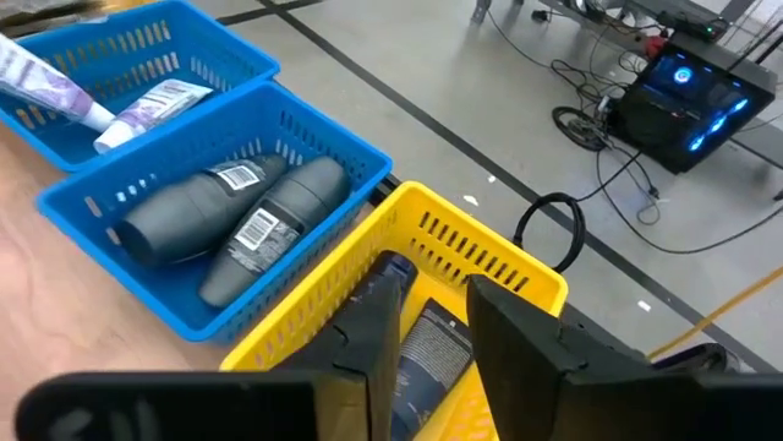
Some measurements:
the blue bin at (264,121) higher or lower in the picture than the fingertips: higher
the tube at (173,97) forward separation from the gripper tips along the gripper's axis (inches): 9
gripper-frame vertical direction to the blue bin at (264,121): up
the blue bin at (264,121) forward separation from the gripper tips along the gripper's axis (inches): 8
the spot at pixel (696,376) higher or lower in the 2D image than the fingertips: lower
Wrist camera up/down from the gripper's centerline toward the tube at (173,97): up
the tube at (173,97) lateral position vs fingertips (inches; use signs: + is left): 7
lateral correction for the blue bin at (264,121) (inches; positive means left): 4
